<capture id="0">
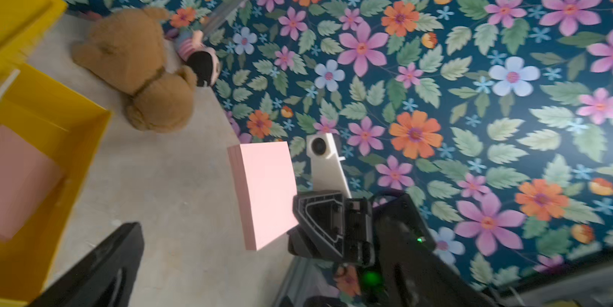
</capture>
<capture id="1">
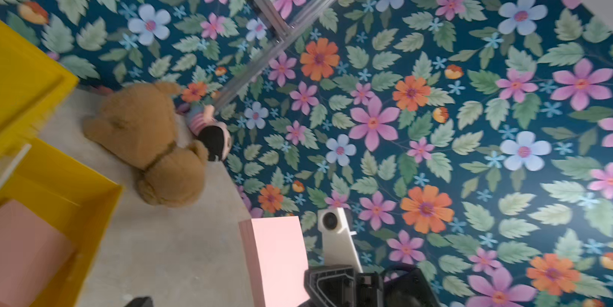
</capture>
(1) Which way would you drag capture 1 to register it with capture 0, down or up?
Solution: up
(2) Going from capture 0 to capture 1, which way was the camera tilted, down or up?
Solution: up
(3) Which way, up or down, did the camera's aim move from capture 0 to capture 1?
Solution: up
